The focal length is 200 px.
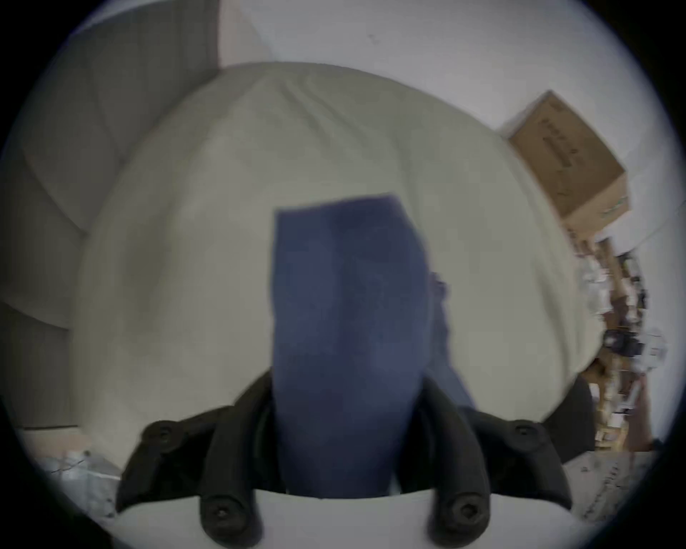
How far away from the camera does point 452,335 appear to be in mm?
210

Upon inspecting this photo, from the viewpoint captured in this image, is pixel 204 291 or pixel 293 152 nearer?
pixel 204 291

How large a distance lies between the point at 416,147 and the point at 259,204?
0.320 meters

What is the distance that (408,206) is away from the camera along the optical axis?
264 millimetres

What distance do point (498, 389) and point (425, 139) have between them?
0.487m

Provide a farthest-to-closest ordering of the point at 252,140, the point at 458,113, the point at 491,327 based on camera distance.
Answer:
the point at 458,113 → the point at 252,140 → the point at 491,327

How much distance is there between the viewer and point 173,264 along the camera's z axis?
0.174 metres

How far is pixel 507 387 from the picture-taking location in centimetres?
19.7

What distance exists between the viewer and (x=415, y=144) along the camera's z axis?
340mm

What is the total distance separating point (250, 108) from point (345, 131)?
0.673 feet

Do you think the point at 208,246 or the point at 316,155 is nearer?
the point at 208,246

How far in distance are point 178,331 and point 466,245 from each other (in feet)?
1.239

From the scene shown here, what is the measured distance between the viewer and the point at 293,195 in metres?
0.232

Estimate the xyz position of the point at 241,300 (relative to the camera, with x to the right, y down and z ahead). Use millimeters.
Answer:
(-99, 24, 182)

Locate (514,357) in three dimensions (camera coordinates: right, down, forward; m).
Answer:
(0.257, 0.123, 0.217)

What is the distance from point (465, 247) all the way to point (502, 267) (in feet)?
0.296

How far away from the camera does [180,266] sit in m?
0.175

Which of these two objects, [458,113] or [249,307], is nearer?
[249,307]

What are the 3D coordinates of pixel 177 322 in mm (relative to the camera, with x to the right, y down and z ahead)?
(-167, 48, 157)

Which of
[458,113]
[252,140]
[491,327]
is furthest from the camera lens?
[458,113]

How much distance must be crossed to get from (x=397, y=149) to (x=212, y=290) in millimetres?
361

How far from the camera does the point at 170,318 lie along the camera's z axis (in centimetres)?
15.6

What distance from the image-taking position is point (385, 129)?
0.335m
